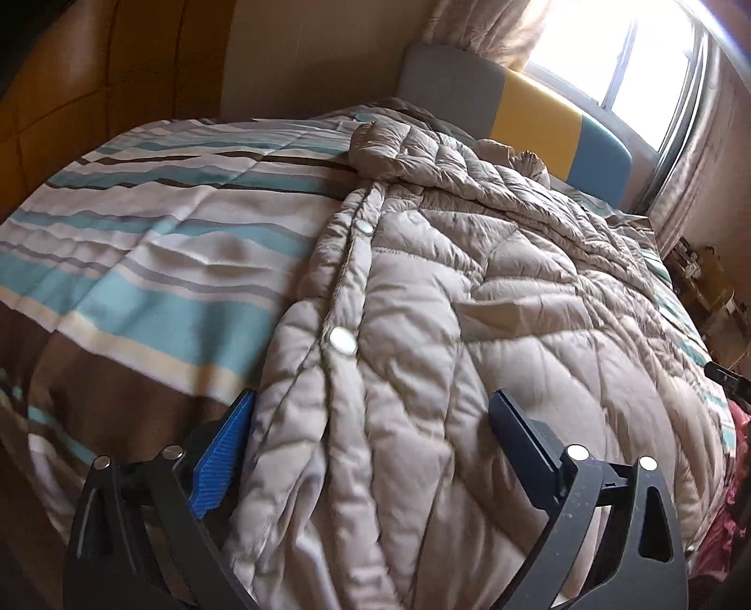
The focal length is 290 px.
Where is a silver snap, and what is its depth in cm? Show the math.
Pixel: (341, 339)
Edges: (329, 334), (356, 348)
Span in the image = sqrt((356 - 329)^2 + (348 - 334)^2) = 30 px
Physical span ≈ 1.3 cm
Depth = focal length * physical span / span in the image = 290 * 1.3 / 30 = 12.6 cm
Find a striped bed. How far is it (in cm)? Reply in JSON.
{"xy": [141, 244], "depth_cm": 16.9}
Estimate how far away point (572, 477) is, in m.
0.06
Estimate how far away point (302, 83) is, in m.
1.05
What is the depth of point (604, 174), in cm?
86.3
